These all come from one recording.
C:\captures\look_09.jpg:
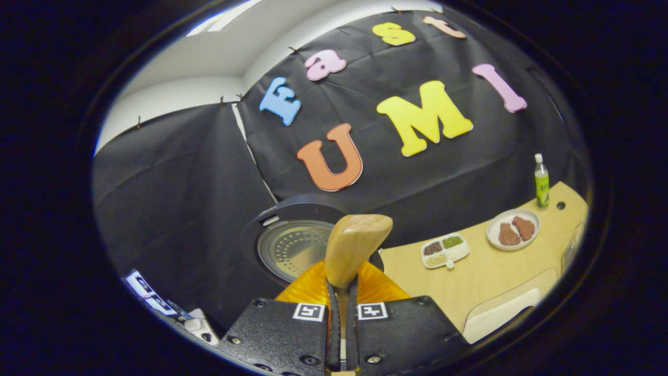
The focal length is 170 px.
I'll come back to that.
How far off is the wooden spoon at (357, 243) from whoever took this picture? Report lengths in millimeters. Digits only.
94

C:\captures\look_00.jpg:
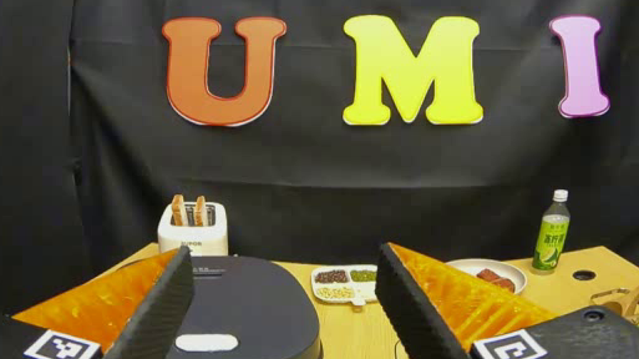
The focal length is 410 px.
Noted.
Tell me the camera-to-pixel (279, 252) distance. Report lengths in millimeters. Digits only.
957

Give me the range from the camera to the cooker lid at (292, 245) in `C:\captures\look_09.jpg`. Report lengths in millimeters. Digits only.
281

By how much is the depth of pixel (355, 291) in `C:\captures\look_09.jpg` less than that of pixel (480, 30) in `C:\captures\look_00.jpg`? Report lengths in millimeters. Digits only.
736

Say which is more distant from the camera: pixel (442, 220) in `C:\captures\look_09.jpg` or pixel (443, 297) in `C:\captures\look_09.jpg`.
pixel (442, 220) in `C:\captures\look_09.jpg`

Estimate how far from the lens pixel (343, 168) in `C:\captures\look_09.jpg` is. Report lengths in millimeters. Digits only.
816

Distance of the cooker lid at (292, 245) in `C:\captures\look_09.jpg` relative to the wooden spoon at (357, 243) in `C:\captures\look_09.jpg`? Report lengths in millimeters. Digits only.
221

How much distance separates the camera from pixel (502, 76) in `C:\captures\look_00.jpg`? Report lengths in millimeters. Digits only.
848

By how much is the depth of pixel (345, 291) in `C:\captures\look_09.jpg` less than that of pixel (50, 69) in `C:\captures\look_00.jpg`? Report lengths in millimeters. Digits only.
704

